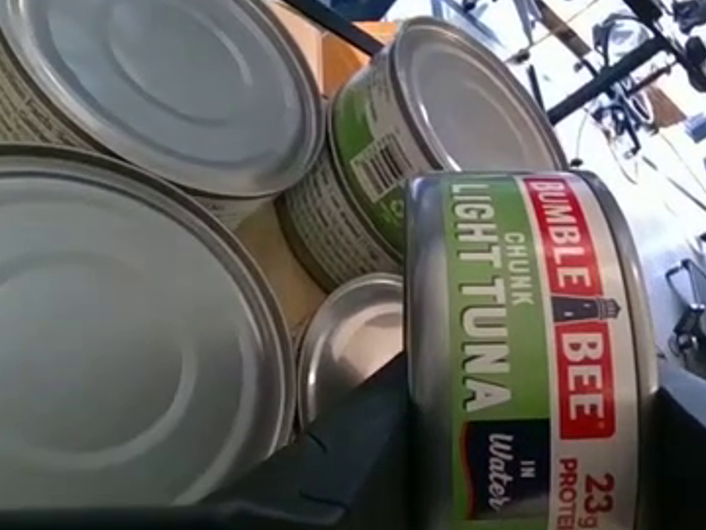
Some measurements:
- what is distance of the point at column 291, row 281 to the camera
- 212 mm
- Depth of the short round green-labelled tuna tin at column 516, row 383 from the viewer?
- 79 mm
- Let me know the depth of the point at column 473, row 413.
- 80 mm
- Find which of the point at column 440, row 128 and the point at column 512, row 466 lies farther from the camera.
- the point at column 440, row 128
